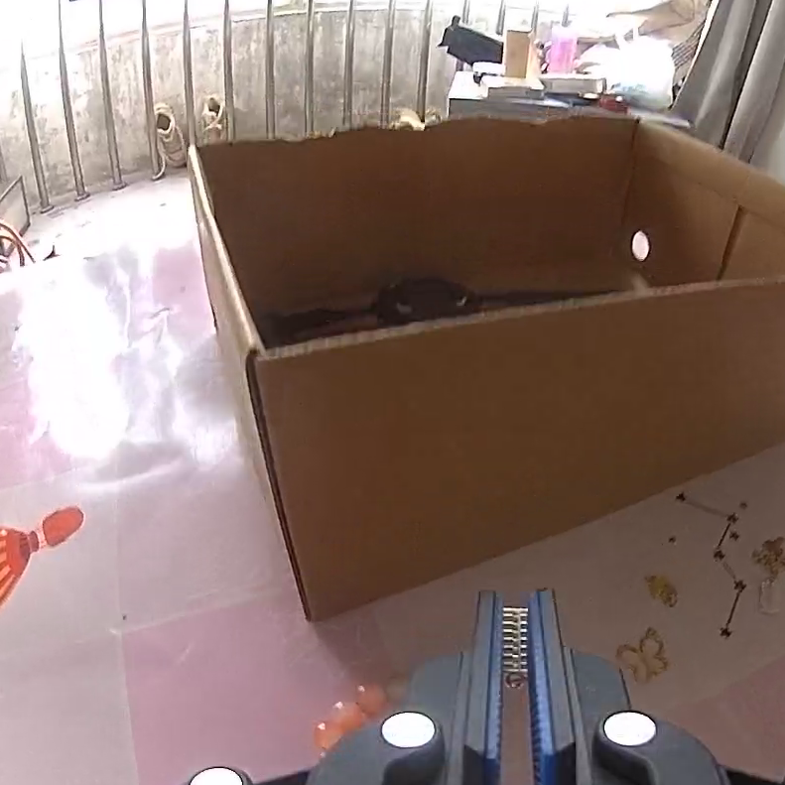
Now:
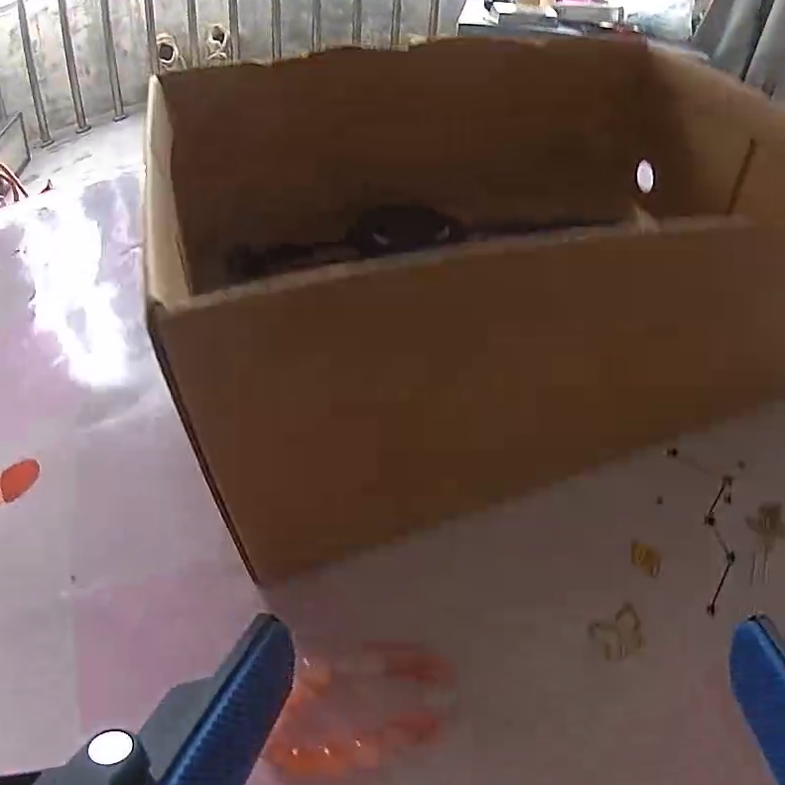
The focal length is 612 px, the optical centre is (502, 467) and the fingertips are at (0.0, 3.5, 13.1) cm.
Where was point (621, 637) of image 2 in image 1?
[647, 659]
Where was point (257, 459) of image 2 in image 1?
[323, 502]
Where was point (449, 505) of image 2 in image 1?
[485, 547]
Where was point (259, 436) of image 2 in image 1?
[328, 481]
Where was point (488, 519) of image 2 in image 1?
[520, 560]
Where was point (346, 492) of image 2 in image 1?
[398, 533]
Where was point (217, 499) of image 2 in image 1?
[286, 536]
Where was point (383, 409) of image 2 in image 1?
[434, 458]
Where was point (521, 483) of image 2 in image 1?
[548, 527]
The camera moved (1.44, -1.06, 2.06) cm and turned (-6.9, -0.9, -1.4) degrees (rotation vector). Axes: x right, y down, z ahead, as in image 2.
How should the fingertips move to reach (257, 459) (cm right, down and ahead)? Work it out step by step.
Match in image 1: (323, 502)
Lens distortion: too large to triangulate
Depth by eye ≈ 14.0 cm
Right of the camera ≈ -5.9 cm
Down from the camera ≈ -0.2 cm
Offset = (right, down, depth) - fingertips = (-5.9, -0.2, 14.0) - (0.0, 3.5, 13.1) = (-5.9, -3.7, 0.9) cm
Between the fingers? no
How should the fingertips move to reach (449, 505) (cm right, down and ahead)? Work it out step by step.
Match in image 1: (485, 547)
Lens distortion: small
With the camera's turn undone = (485, 547) rotated by (6.9, 0.9, 1.4) degrees = (494, 473)
Parallax in x = 494 - 449 = 45 px
Pixels from centre = 494 - 502 = -8 px
Depth = (focal length * move right - pixels from centre * move ahead) / parallax = (612 * 1.44 - (-8) * 2.06) / 45 = (881.28 - (-16.48)) / 45 = 897.76 / 45 = 20.0 cm
Right of the camera = (x - centre x) * depth / focal length = (449 - 502) * 20.0 / 612 = -1.7 cm
Down from the camera = (y - centre y) * depth / focal length = (505 - 467) * 20.0 / 612 = 1.2 cm
Offset = (right, down, depth) - fingertips = (-1.7, 1.2, 20.0) - (0.0, 3.5, 13.1) = (-1.7, -2.3, 6.9) cm
Between the fingers? no
